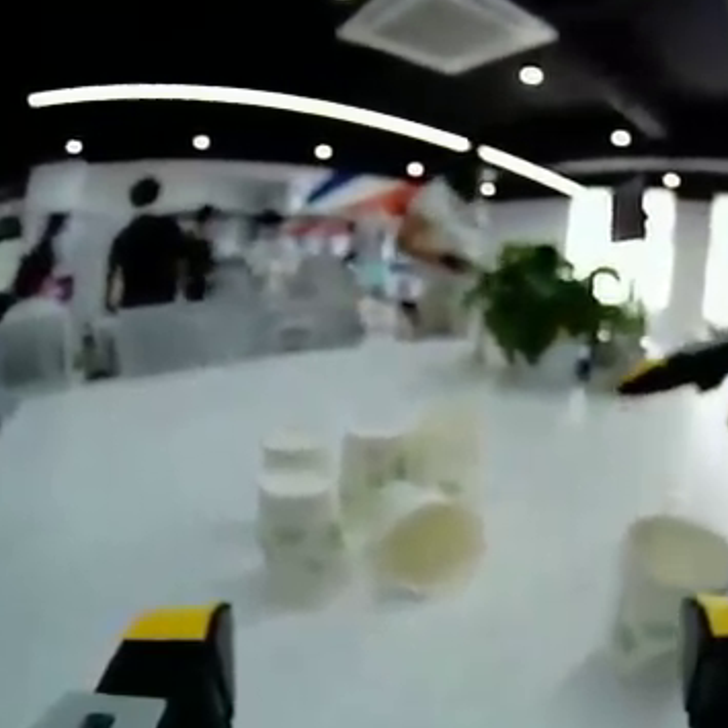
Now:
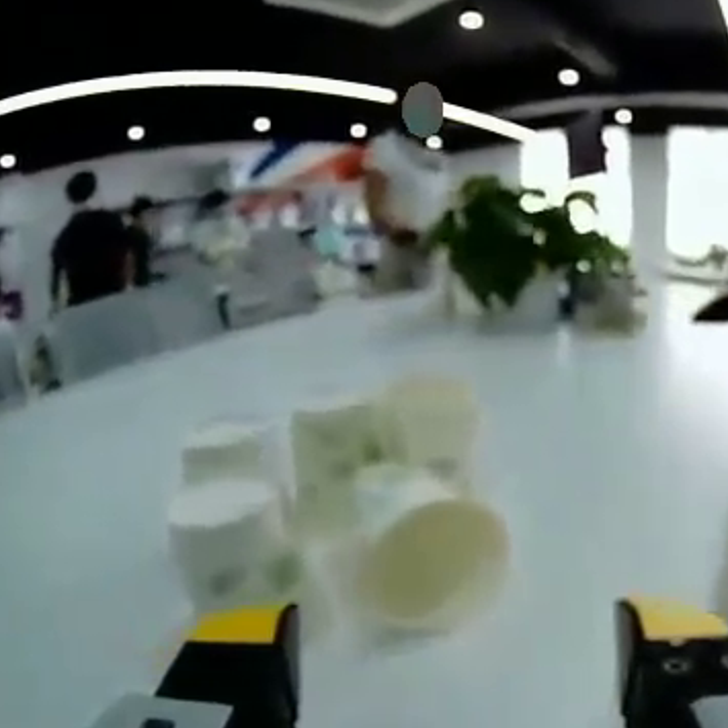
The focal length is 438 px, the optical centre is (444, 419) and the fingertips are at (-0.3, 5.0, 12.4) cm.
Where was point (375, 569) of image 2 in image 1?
[385, 547]
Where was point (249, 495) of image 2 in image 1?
[317, 483]
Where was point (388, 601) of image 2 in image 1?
[395, 570]
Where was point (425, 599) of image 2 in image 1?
[420, 573]
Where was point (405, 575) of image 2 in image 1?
[405, 554]
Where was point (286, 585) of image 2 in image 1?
[333, 545]
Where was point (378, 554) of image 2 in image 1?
[388, 537]
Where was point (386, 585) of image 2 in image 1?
[392, 559]
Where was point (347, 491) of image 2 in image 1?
[376, 494]
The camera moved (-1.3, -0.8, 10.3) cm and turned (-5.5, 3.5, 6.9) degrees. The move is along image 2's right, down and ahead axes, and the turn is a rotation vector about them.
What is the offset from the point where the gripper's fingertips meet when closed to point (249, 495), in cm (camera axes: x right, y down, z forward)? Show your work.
In image 1: (317, 483)
Lens distortion: too large to triangulate
Depth ≈ 18.0 cm
Right of the camera ≈ -8.8 cm
Down from the camera ≈ 3.4 cm
Offset = (right, down, depth) - fingertips = (-8.8, 3.4, 18.0) - (-0.3, 5.0, 12.4) = (-8.5, -1.6, 5.6) cm
Between the fingers? no
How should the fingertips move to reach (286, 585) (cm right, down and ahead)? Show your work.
In image 1: (333, 545)
Lens distortion: too large to triangulate
Depth ≈ 18.2 cm
Right of the camera ≈ -7.3 cm
Down from the camera ≈ 7.7 cm
Offset = (right, down, depth) - fingertips = (-7.3, 7.7, 18.2) - (-0.3, 5.0, 12.4) = (-7.0, 2.7, 5.8) cm
Between the fingers? no
